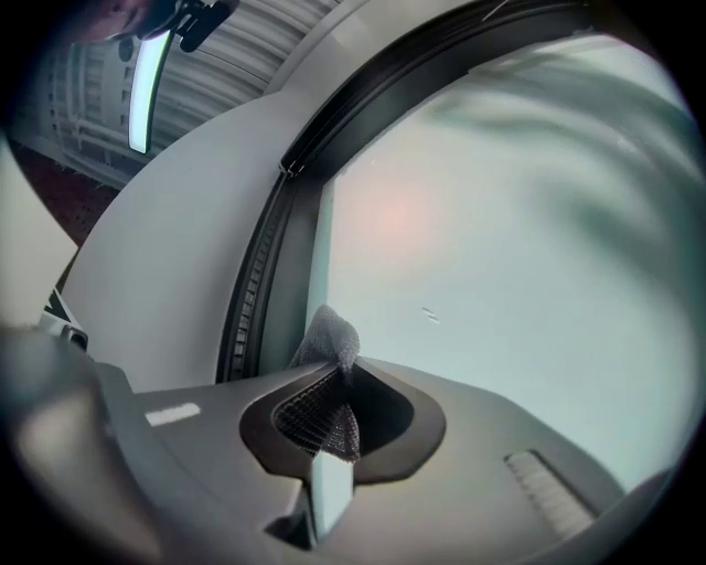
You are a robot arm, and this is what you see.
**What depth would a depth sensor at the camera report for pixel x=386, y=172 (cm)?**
Its depth is about 20.9cm.

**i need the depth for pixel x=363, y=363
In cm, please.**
Roughly 9.1cm.

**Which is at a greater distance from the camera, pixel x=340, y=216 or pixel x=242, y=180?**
That would be pixel x=242, y=180.

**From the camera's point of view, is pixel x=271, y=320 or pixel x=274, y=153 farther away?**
Pixel x=274, y=153.

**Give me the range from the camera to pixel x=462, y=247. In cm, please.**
Looks like 11.1cm.

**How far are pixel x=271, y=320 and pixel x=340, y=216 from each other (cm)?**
roughly 18.6cm

